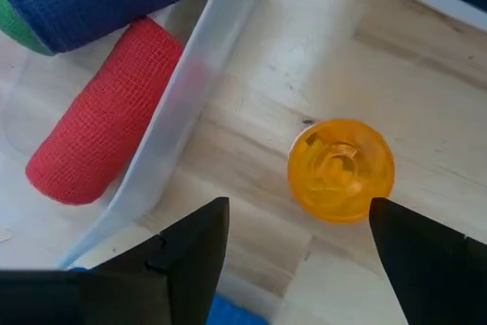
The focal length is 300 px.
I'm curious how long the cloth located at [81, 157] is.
The real-world length of the cloth located at [81, 157] comes to approximately 102 millimetres.
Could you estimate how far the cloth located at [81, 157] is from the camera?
The distance between the lens and the cloth located at [81, 157] is 150 millimetres.
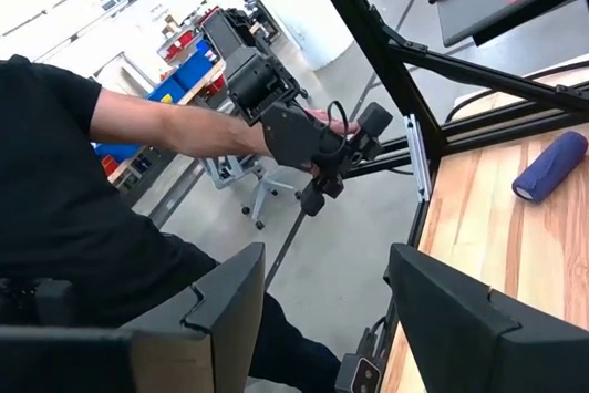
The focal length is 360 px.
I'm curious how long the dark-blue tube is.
The real-world length of the dark-blue tube comes to approximately 110 millimetres.
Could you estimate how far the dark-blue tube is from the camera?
The distance between the lens and the dark-blue tube is 464 millimetres.
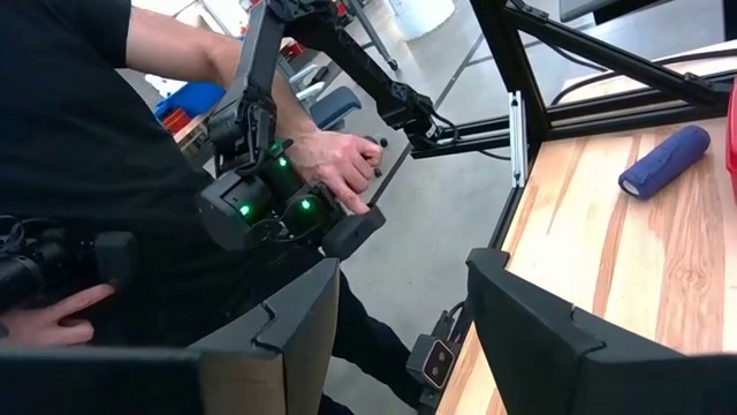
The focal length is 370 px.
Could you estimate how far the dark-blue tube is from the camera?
The distance between the lens and the dark-blue tube is 442 millimetres.
